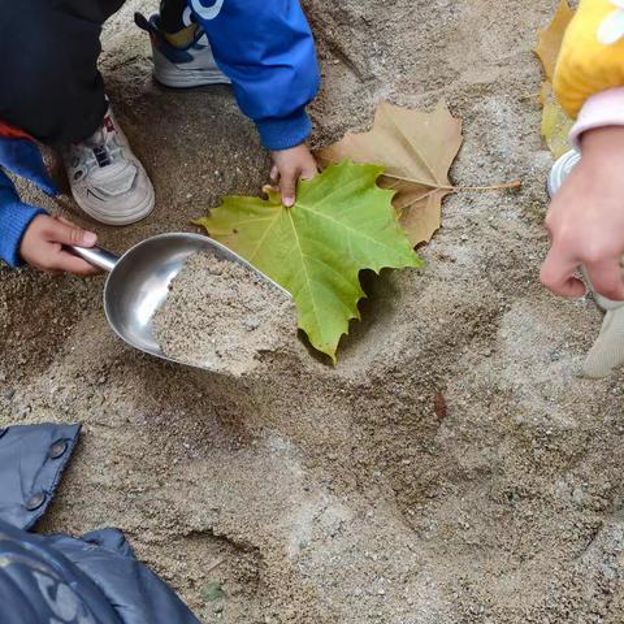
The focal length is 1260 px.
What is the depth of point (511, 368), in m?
1.254
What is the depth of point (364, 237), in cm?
127.6
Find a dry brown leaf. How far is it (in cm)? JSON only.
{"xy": [407, 161], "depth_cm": 133.2}
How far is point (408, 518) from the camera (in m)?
1.245
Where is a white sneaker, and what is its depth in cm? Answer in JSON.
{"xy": [108, 177], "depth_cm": 136.2}
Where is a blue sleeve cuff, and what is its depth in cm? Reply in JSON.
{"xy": [285, 130], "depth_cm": 133.2}
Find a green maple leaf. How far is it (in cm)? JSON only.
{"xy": [317, 245], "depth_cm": 130.2}
